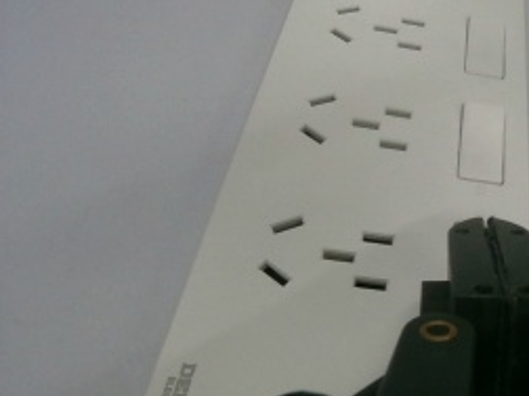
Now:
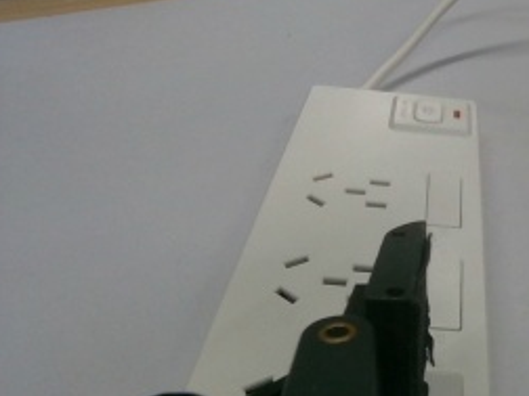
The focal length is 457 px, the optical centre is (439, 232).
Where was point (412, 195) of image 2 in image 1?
[450, 38]
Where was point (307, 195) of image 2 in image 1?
[332, 30]
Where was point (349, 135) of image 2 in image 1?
out of view
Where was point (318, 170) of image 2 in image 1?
[343, 3]
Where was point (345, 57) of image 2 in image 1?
out of view
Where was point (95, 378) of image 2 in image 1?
[108, 213]
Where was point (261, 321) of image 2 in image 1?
[286, 159]
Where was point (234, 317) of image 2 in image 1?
[256, 153]
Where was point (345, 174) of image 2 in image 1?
[374, 10]
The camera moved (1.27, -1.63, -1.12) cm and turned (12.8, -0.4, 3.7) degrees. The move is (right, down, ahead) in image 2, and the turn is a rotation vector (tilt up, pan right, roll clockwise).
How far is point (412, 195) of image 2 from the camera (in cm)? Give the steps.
In image 1: (450, 38)
Lens distortion: small
With the camera's turn undone = (450, 38) rotated by (-12.8, 0.4, -3.7) degrees = (444, 149)
Shift in y = 149 - 195 = -46 px
Pixels from centre = 149 - 232 = -83 px
Depth = (focal length · move down - pixels from centre · move ahead) / shift = (457 · (-1.63) - (-83) · (-1.12)) / (-46) = (-744.91 - 92.96) / (-46) = -837.87 / (-46) = 18.2 cm
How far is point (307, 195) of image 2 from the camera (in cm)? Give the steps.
In image 1: (332, 30)
Lens distortion: small
With the camera's turn undone = (332, 30) rotated by (-12.8, 0.4, -3.7) degrees = (334, 149)
Shift in y = 149 - 195 = -46 px
Pixels from centre = 149 - 232 = -83 px
Depth = (focal length · move down - pixels from centre · move ahead) / shift = (457 · (-1.63) - (-83) · (-1.12)) / (-46) = (-744.91 - 92.96) / (-46) = -837.87 / (-46) = 18.2 cm
